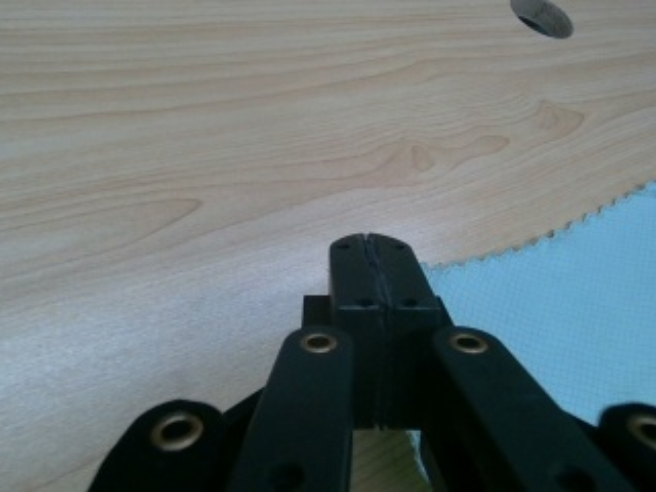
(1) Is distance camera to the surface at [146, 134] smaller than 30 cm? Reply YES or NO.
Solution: YES.
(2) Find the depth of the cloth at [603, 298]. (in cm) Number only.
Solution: 19.8
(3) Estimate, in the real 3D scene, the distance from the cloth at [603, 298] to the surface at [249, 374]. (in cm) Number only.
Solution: 15.9
